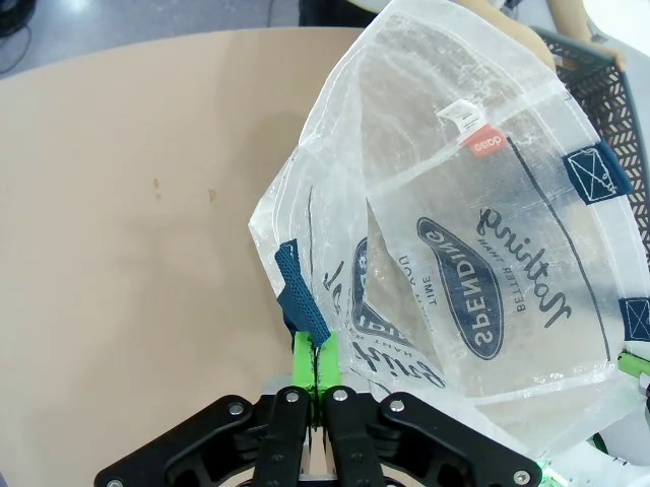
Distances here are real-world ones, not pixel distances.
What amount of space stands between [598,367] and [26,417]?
0.57 metres

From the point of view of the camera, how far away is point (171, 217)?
343mm

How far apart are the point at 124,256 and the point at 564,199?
0.38 m

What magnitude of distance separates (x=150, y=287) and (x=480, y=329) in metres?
0.31

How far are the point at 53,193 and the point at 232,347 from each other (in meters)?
0.25

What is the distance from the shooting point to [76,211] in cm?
32.0

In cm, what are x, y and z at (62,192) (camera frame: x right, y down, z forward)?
(-27.5, -5.9, 31.6)

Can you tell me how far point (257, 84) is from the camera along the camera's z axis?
0.36 metres

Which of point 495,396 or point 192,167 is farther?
point 192,167

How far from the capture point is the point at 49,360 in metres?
0.30

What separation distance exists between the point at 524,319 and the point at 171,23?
60.31 inches

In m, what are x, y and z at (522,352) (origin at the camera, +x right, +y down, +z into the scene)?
(0.173, 0.091, 0.282)

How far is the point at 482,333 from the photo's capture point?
0.30 metres

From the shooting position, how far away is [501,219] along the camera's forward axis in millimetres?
249

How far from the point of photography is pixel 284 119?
14.59 inches

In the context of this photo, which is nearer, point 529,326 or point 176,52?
point 529,326

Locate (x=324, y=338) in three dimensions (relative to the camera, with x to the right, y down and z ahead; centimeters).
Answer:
(0.0, 3.5, 13.9)

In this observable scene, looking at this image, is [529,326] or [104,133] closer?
[529,326]

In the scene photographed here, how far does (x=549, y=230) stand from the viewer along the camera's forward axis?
0.22 m

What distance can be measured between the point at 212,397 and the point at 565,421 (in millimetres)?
330

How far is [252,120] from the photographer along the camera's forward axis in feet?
1.19
